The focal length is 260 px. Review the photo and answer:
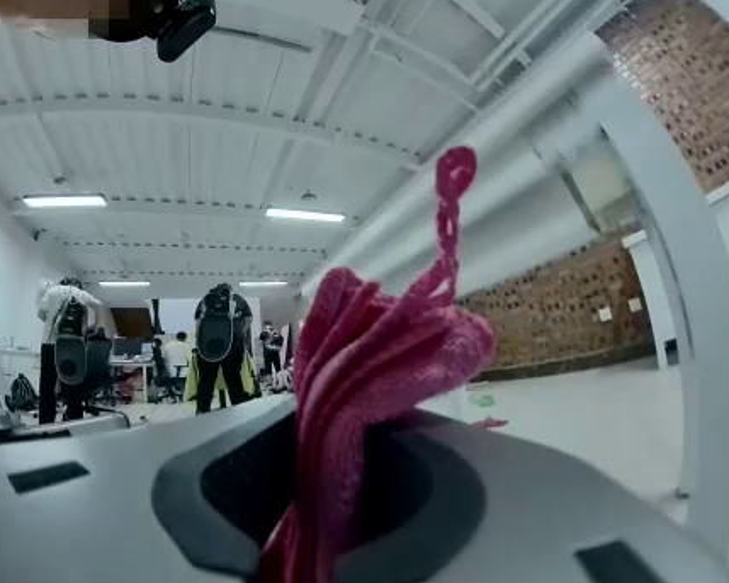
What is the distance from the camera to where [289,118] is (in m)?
2.218

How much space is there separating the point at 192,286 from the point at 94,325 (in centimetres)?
392.1

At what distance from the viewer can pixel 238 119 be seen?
191.9 centimetres

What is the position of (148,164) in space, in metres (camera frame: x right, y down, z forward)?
(-2.488, -1.484, 2.143)

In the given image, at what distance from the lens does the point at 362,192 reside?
379.2 cm

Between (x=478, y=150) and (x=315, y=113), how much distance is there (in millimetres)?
1749

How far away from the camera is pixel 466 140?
253.0cm

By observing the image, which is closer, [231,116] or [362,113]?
[231,116]

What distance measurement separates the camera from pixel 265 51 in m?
1.479

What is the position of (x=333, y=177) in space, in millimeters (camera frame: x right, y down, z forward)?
(-392, -1570, 3319)

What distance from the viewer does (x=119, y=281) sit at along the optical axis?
420.6 cm

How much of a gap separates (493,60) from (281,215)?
2929 millimetres

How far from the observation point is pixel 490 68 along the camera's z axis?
1.793m

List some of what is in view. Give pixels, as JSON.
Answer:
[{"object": "cloth", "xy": [369, 350]}]

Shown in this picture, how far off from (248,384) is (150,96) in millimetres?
2963

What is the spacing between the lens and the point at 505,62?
5.513 ft

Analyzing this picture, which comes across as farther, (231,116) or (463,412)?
(231,116)

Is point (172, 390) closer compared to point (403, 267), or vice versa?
point (403, 267)
